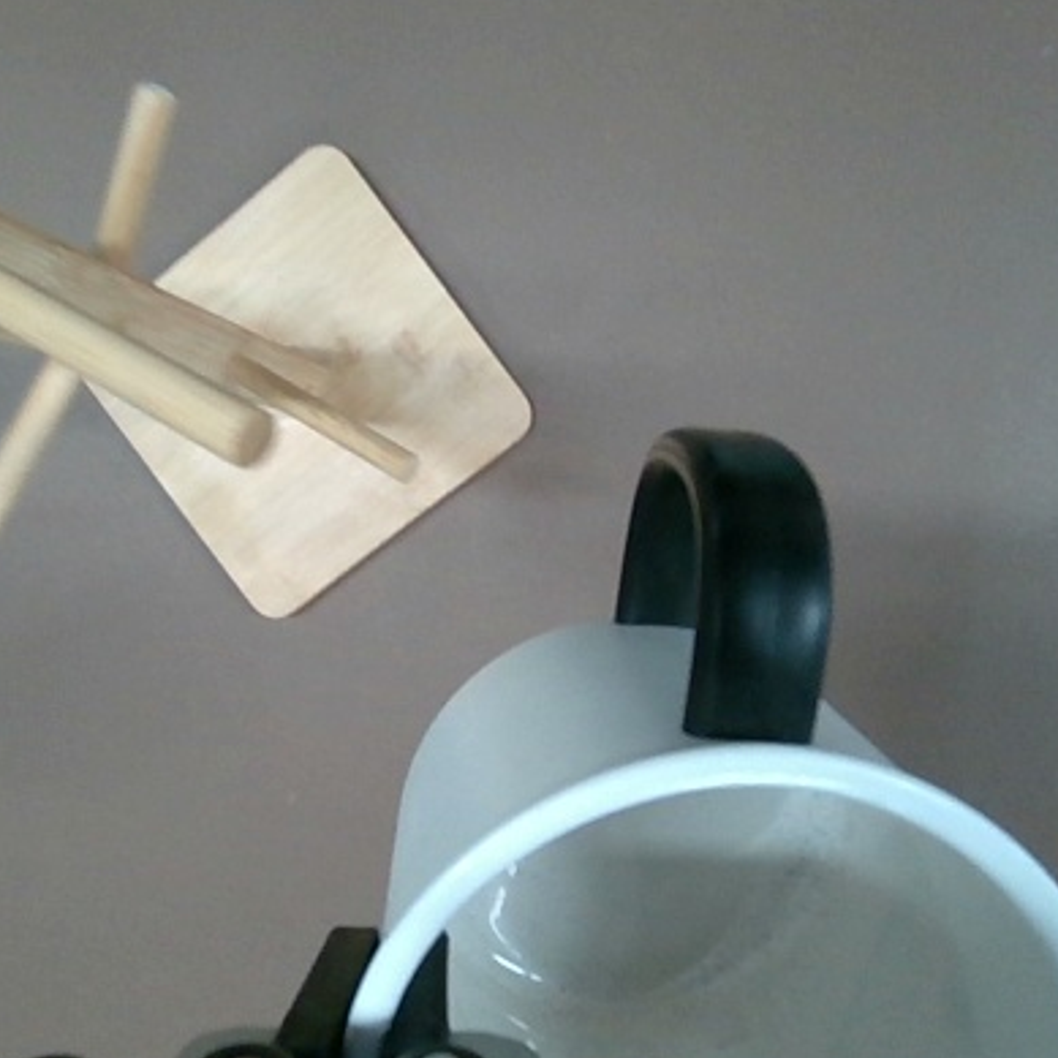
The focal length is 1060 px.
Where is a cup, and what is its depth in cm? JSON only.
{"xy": [681, 879], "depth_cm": 19.8}
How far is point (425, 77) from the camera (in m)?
0.468
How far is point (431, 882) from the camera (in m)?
0.121
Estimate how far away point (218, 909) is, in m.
0.531
